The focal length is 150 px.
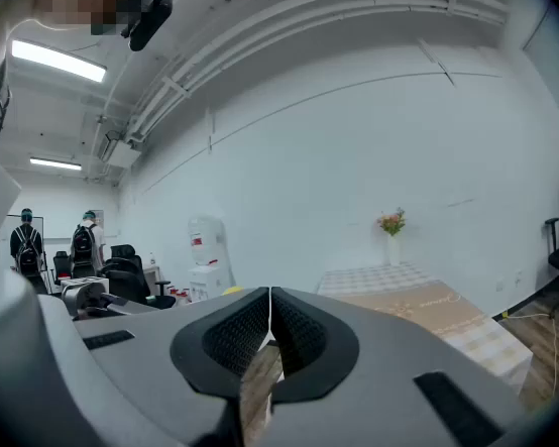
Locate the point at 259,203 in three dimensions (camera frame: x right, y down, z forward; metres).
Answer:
(-0.171, -0.175, 1.302)

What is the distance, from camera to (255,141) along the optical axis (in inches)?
51.02

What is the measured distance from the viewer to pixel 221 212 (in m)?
1.503

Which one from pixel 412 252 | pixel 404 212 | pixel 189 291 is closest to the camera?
pixel 404 212

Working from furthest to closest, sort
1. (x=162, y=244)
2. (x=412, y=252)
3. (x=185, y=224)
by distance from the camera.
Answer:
(x=162, y=244)
(x=185, y=224)
(x=412, y=252)

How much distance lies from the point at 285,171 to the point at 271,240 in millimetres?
587

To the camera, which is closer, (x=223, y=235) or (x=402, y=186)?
(x=402, y=186)

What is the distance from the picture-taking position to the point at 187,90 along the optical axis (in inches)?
47.84

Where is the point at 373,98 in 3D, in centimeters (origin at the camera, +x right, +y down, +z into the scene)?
(74.1, -94.5, 84.7)

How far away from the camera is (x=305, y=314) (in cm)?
7.5

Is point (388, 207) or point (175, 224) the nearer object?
point (388, 207)

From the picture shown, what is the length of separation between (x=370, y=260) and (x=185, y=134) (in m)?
2.688

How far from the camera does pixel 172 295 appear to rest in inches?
64.95

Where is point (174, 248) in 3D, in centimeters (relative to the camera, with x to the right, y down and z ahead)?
(-153.5, 39.1, 194.7)

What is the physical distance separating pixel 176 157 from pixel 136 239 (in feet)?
7.892

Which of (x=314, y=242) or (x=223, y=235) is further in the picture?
(x=223, y=235)

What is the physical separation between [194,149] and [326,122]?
1.651m

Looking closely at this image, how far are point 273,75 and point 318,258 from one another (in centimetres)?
184.5

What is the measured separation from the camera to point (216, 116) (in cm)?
152.3

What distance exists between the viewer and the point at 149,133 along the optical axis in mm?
2294

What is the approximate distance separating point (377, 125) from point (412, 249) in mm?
894

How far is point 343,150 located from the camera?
3.241 ft

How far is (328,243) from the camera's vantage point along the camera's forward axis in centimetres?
107.4
